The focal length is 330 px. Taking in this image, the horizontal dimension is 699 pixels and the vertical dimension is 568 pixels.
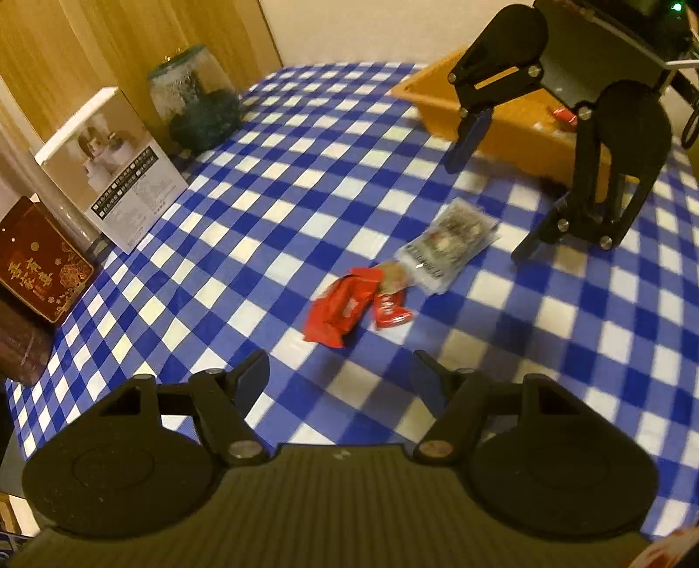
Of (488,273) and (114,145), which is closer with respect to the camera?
(488,273)

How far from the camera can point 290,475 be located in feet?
0.17

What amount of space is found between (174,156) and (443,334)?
0.52 meters

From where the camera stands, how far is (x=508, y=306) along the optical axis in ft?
0.70

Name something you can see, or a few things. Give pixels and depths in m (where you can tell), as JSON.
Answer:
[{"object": "orange tray", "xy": [503, 122], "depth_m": 0.242}, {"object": "large red wrapper", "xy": [343, 306], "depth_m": 0.224}, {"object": "glass jar", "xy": [197, 105]}, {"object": "red snack", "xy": [564, 115], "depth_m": 0.276}, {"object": "small red wrapper", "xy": [391, 308], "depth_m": 0.223}, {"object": "white box", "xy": [109, 170], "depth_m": 0.311}]

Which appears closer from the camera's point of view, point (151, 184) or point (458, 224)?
point (458, 224)

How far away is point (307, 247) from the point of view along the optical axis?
296mm

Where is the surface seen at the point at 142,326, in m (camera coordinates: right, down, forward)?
(-0.205, 0.053, 0.294)

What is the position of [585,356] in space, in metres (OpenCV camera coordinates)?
(0.172, 0.057, 0.175)

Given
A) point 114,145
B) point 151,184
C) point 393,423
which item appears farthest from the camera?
point 151,184

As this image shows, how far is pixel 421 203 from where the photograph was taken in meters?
0.29

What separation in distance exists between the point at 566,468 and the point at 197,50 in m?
0.55

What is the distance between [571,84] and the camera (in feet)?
0.38

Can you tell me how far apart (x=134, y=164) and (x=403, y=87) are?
33.6 cm

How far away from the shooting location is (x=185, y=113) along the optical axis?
0.41 m

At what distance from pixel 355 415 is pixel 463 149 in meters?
0.21

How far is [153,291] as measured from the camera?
319 millimetres

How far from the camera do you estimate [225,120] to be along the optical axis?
44.7 cm
